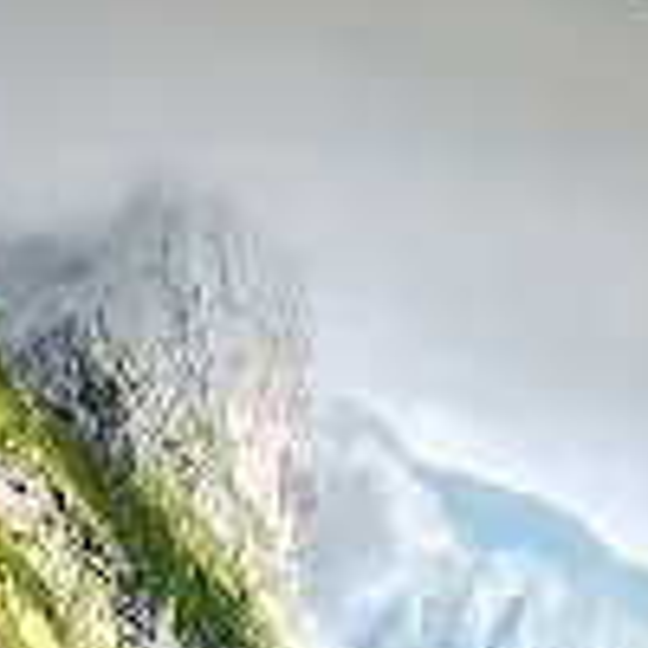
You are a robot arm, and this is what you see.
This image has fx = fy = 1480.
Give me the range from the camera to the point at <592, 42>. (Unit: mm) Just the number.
975
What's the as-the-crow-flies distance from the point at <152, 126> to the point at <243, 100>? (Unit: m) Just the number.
0.059
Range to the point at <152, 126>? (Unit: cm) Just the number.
90.8
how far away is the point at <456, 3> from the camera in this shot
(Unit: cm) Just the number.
98.8
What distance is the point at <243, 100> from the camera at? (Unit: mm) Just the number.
925
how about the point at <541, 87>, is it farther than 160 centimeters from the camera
nope
